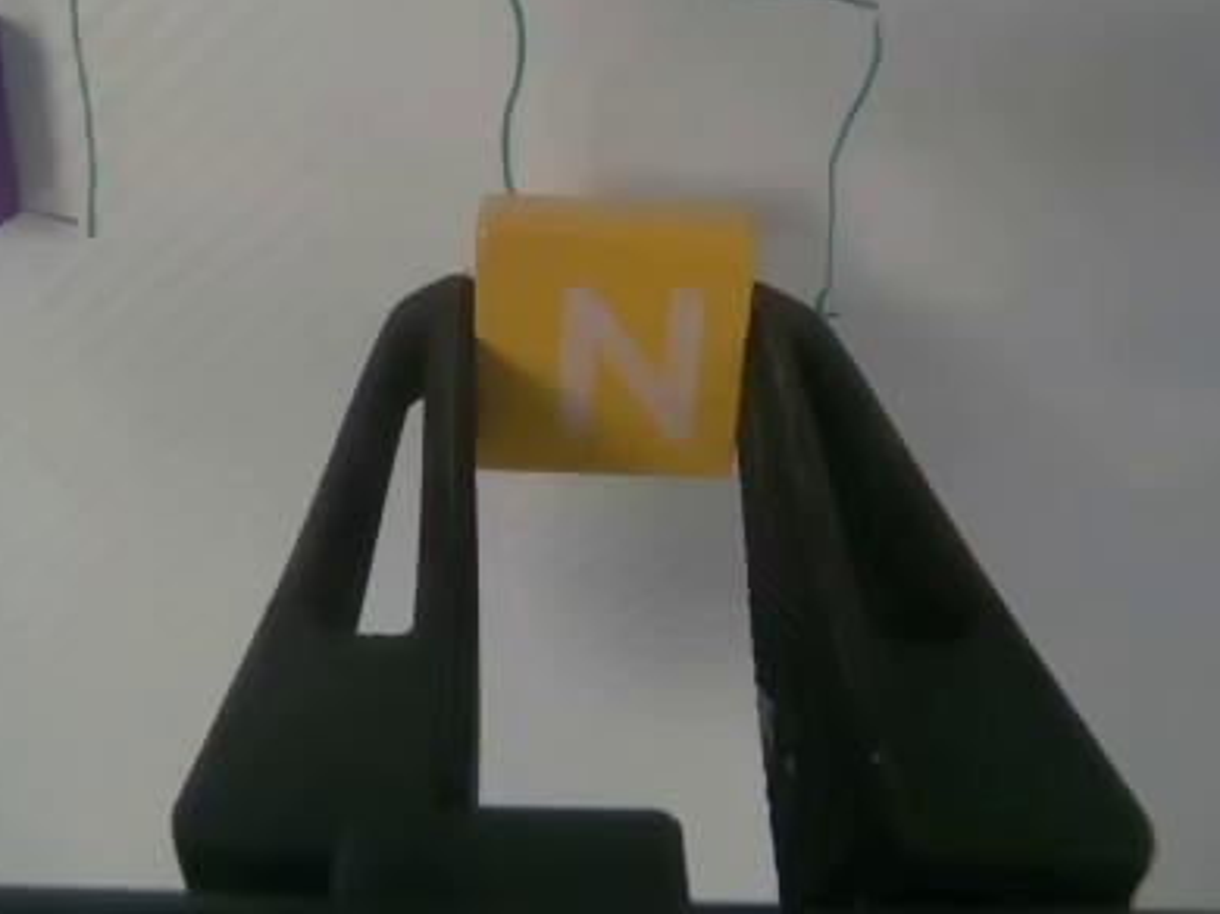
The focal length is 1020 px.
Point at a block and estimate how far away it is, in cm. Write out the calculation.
Pixel: (608, 277)
Edges: (475, 330), (744, 344)
Apparent size = √((744 - 475)² + (344 - 330)²) = 269 px
True size ≈ 3.1 cm
Depth = focal length × true size / apparent size = 1020 × 3.1 / 269 = 11.8 cm
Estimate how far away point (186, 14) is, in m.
0.141
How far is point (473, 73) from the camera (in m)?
0.142
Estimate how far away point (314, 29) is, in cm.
14.1
